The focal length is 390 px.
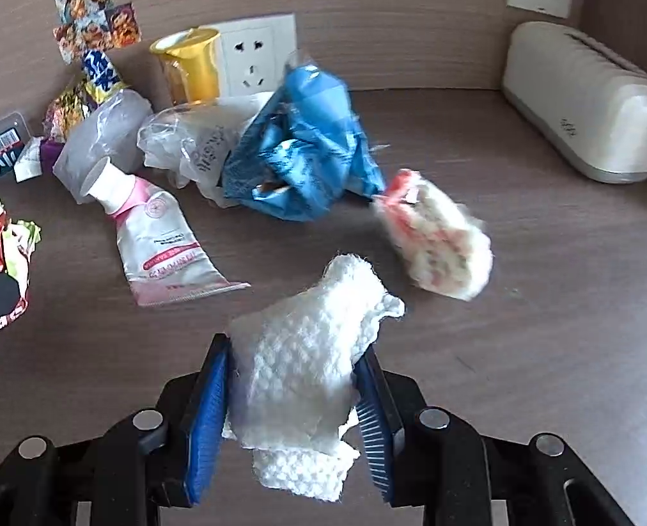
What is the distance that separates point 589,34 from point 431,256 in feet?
1.212

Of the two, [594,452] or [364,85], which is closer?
[594,452]

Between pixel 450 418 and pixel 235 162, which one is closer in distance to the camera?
pixel 450 418

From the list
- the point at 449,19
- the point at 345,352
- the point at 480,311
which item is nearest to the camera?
the point at 345,352

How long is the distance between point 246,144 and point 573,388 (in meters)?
0.223

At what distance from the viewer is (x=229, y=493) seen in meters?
0.138

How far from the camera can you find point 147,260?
0.216 metres

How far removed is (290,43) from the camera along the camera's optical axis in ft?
1.021

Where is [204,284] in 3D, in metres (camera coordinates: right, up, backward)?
(-0.065, -0.012, -0.209)

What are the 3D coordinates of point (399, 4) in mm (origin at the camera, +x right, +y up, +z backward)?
(75, 234, -299)

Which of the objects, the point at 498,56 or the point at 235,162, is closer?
the point at 235,162

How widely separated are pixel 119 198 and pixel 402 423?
0.215 metres

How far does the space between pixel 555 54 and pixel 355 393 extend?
0.337 m

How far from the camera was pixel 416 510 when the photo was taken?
0.437 ft

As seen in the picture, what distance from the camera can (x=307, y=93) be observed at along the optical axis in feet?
0.625

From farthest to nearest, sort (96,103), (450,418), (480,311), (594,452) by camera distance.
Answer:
1. (96,103)
2. (480,311)
3. (594,452)
4. (450,418)

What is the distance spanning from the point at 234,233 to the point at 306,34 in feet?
0.680

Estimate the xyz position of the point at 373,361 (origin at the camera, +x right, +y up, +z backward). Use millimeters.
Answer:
(13, -26, -102)

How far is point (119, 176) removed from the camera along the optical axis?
0.712ft

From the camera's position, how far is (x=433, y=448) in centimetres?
7.2

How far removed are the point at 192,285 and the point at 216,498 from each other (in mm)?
114

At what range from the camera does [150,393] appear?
0.545 feet

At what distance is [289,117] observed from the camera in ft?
0.644
